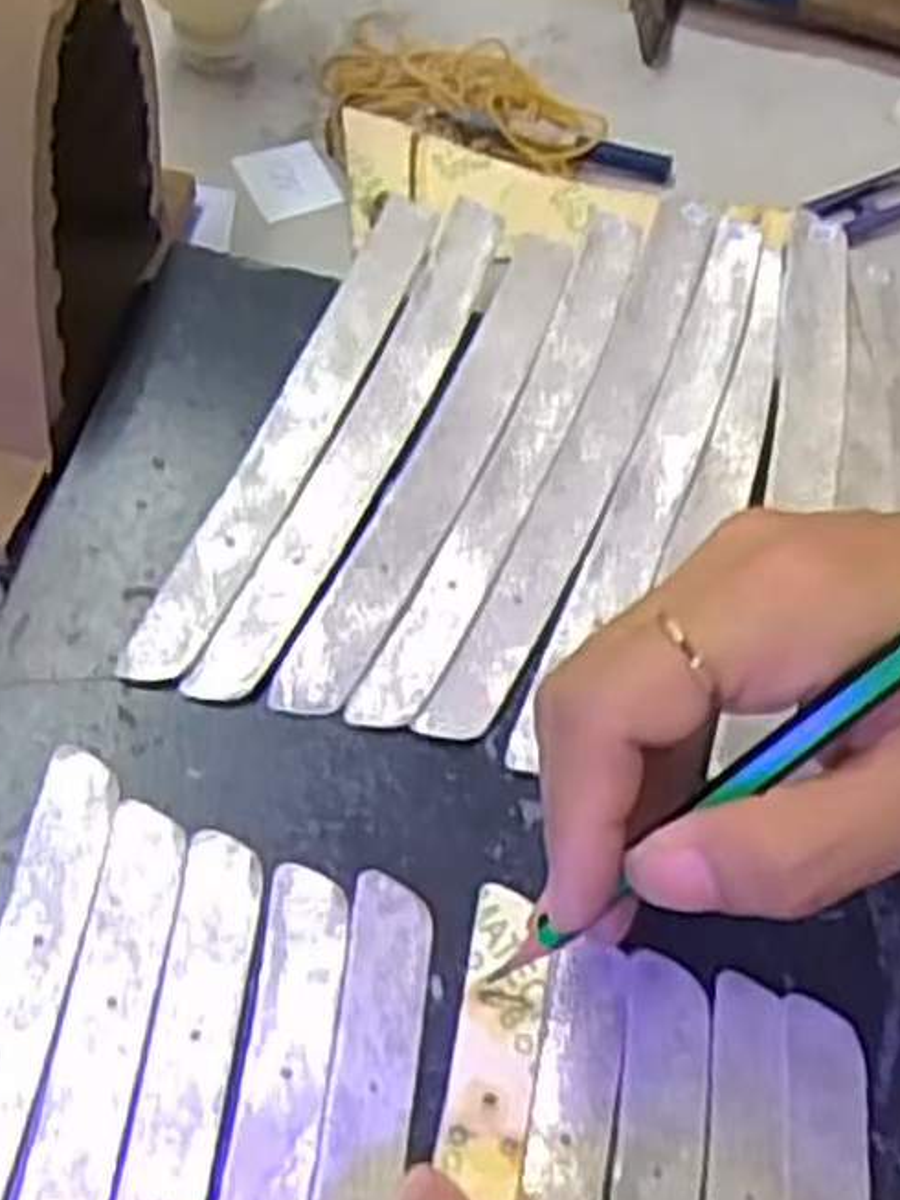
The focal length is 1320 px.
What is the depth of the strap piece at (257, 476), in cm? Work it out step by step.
Edges: (421, 212), (142, 686)
True span: about 15.5 cm
Apparent span = sqrt((421 - 142)^2 + (686 - 212)^2) = 550 px
Depth = focal length * true span / apparent span = 1320 * 15.5 / 550 = 37.2 cm
